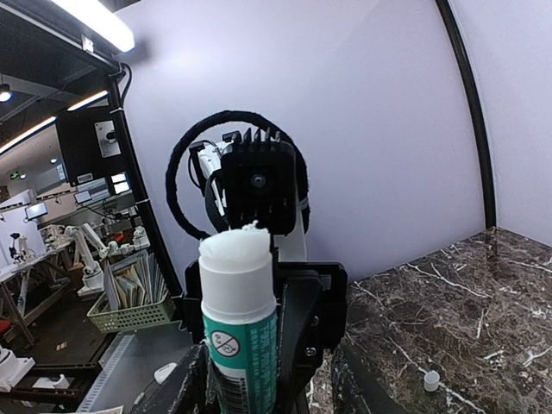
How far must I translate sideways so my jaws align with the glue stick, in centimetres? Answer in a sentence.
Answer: Measured left/right from the fingertips, the glue stick sits 0.8 cm to the left.
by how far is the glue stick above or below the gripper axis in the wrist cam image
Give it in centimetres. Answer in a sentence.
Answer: From the hand camera's perspective, the glue stick is offset from the gripper centerline by 3.0 cm up.
